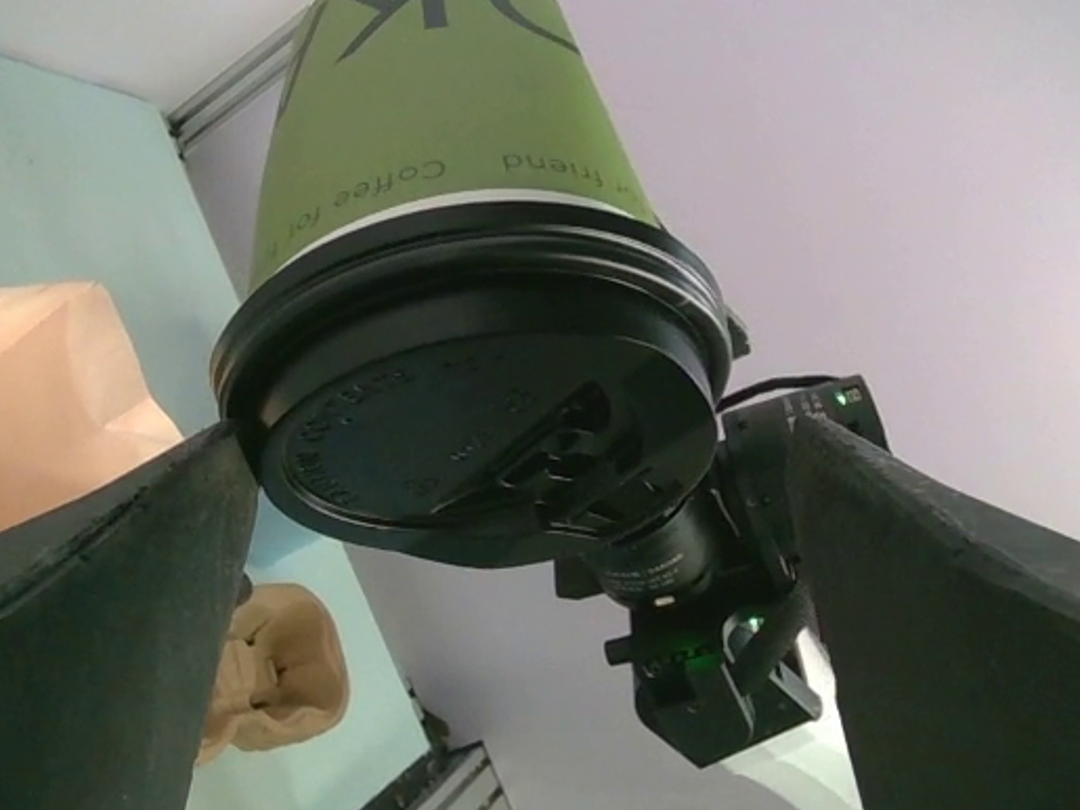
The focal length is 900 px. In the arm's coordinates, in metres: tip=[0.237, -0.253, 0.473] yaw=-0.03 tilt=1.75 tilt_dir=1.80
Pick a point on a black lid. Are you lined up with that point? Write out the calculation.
Black lid: at (472, 361)
Spot straight below the gripper: (521, 440)
Offset right in the picture ≈ -0.023 m
Offset up in the picture ≈ -0.011 m, after correcting for the viewing angle (in raw pixels, the point is above the landing spot)
Picture right, in the arm's axes = (cos(yaw), sin(yaw)) = (cos(-0.03), sin(-0.03)) = (1.000, -0.030)
Picture up, in the arm's axes = (-sin(yaw), cos(yaw)) = (0.030, 1.000)
Move = offset right × picture right + offset up × picture up = -0.023 × (1.000, -0.030) + (-0.011) × (0.030, 1.000) = (-0.023, -0.010) m
Target = tip + move = (0.237, -0.253) + (-0.023, -0.010) = (0.214, -0.263) m
Distance to move = √((-0.023)² + (-0.010)²) = 0.025 m
Lined up (within 0.02 m)? 0.025 ≥ 0.02, so no
